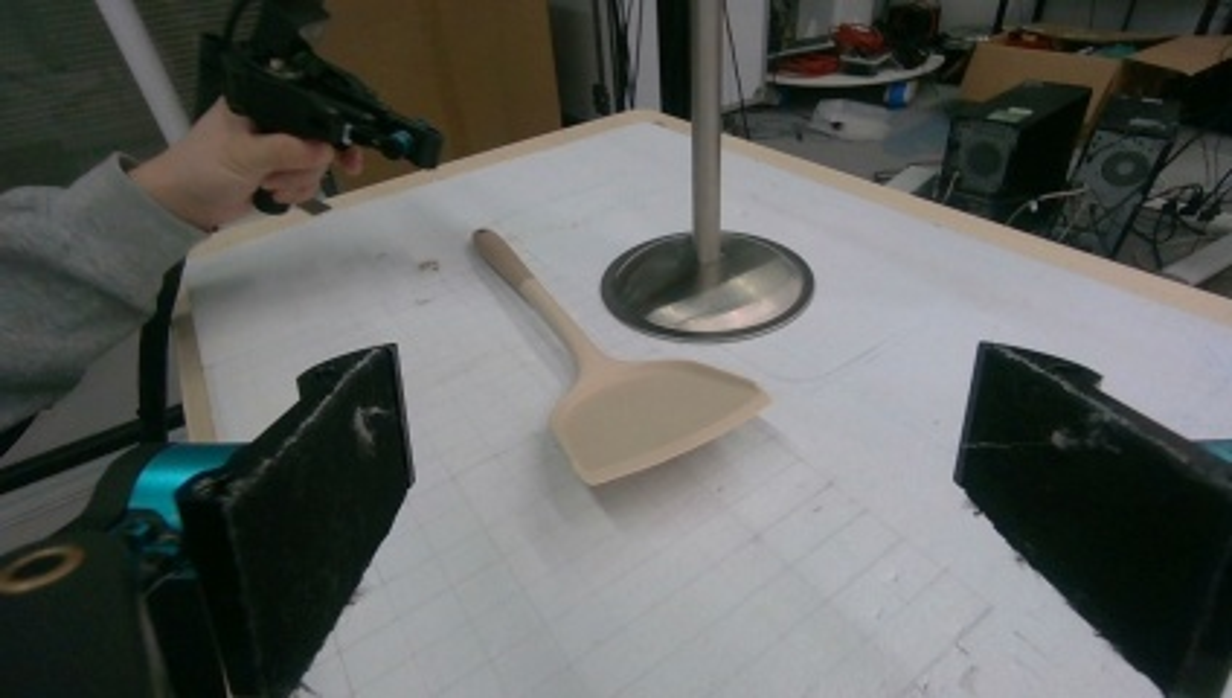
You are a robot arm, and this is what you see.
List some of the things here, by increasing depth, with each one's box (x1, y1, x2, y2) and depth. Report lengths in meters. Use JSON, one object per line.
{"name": "beige spatula", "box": [474, 230, 770, 486], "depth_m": 0.313}
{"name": "metal pole stand", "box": [601, 0, 814, 343], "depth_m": 0.427}
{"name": "black computer tower", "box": [1063, 96, 1180, 256], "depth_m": 1.390}
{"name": "black computer tower", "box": [936, 81, 1093, 224], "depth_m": 1.483}
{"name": "cardboard box", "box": [317, 0, 561, 189], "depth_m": 2.083}
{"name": "cardboard box", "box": [959, 26, 1232, 131], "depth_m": 2.379}

